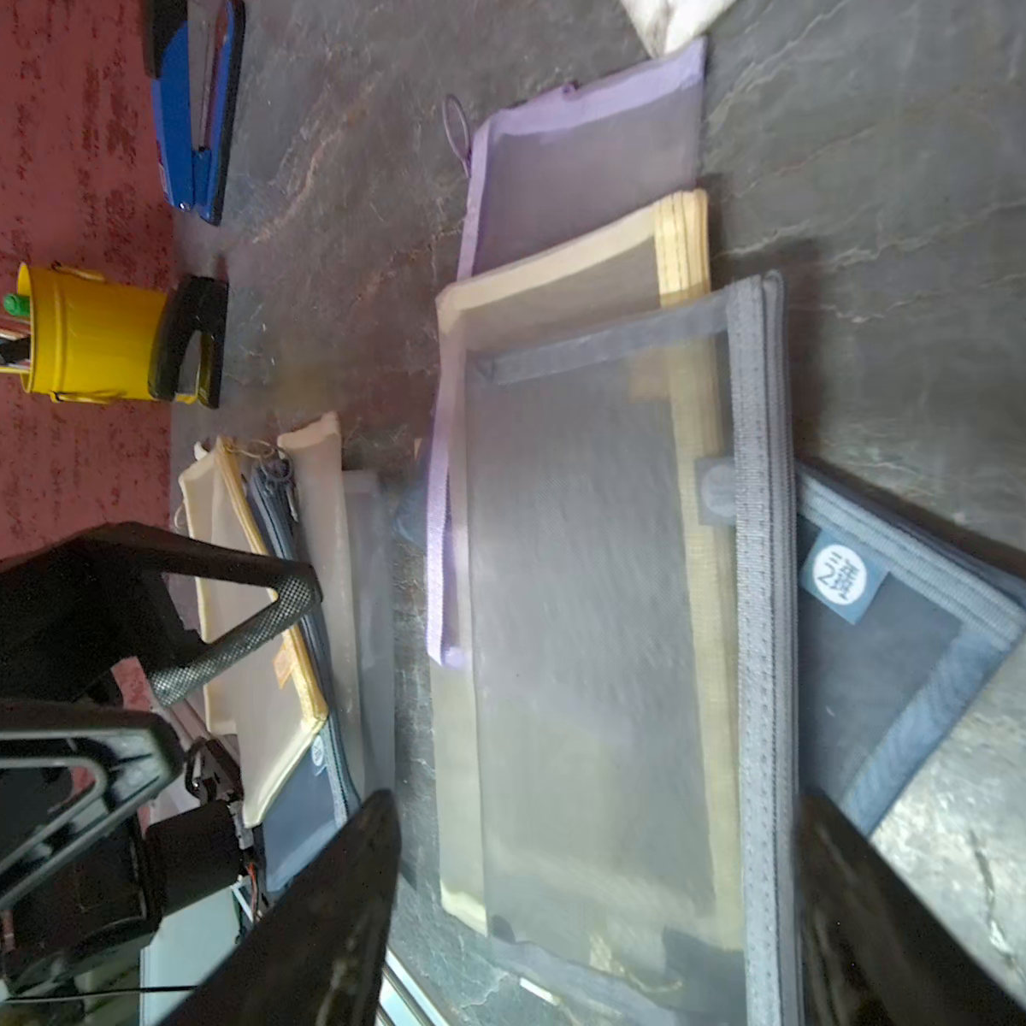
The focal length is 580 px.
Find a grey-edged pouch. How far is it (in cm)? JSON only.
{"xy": [916, 617], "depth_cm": 15.2}
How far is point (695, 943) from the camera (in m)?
0.198
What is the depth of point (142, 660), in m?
0.211
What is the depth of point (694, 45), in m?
0.190
